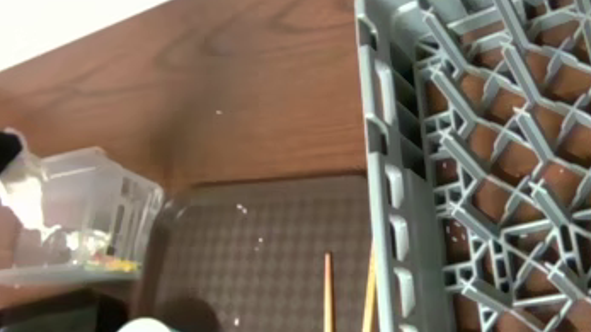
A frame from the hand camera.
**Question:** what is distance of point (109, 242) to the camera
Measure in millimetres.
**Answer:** 600 mm.

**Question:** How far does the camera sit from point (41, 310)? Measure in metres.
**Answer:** 0.729 m.

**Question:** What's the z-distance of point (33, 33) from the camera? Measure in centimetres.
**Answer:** 95.7 cm.

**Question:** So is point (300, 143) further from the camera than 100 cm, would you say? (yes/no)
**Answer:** No.

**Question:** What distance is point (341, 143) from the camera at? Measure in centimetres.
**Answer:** 54.5 cm.

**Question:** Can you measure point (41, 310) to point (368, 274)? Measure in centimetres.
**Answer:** 47.1 cm.

